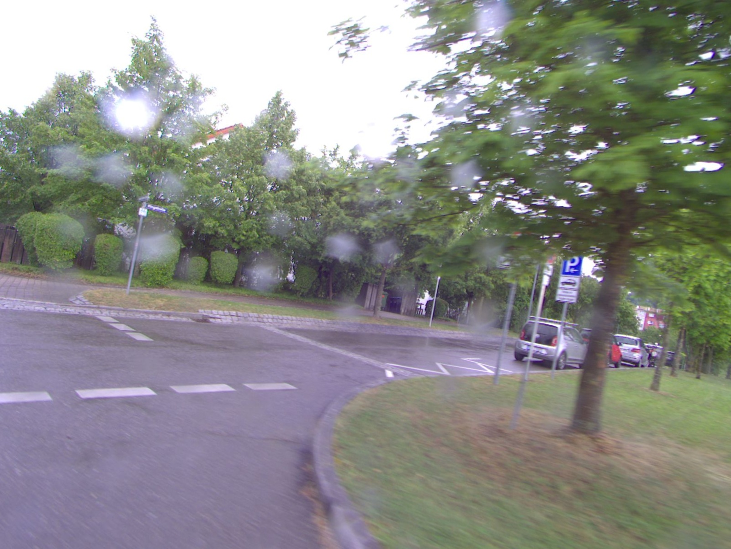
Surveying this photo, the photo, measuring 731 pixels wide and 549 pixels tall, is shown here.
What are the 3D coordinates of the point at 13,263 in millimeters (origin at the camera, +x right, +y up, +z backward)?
(-14660, 430, -18857)

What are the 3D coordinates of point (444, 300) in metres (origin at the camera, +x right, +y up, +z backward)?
(6.06, -1.93, -34.54)

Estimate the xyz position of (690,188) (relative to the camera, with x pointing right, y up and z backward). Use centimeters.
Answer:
(219, 56, -304)

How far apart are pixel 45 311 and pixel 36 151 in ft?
53.4

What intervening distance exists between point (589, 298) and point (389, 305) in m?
19.2

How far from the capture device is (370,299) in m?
27.0

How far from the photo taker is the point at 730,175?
9.37 feet

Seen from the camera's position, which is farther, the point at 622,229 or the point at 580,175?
the point at 622,229

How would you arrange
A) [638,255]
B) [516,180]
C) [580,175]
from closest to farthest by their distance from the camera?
1. [580,175]
2. [516,180]
3. [638,255]

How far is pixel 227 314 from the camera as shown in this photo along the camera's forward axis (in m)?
13.2

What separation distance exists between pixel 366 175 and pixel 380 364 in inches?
206

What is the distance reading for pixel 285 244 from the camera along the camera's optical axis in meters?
21.7

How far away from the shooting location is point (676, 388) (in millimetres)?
14460

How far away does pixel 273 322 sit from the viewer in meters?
14.1

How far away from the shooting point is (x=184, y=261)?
23.9 metres

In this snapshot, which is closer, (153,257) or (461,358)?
(461,358)

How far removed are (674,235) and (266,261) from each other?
60.1 feet

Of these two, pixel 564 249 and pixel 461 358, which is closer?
pixel 564 249

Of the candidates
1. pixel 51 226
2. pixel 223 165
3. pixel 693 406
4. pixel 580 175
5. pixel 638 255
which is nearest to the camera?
pixel 580 175

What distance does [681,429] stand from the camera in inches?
283

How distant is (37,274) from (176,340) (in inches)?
467

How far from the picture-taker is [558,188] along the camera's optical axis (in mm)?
3674

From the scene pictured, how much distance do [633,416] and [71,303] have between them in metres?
12.5
